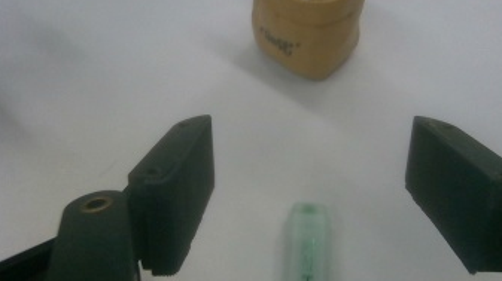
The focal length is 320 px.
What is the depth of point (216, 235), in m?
0.195
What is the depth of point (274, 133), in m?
0.232
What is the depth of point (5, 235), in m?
0.200
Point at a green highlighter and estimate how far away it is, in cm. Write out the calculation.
Pixel: (309, 222)
Opposite edges: (289, 247), (329, 248)
Apparent size = sqrt((329 - 289)^2 + (248 - 247)^2) = 40 px
True size: about 2.2 cm
Distance = focal length * true size / apparent size = 320 * 2.2 / 40 = 17.6 cm
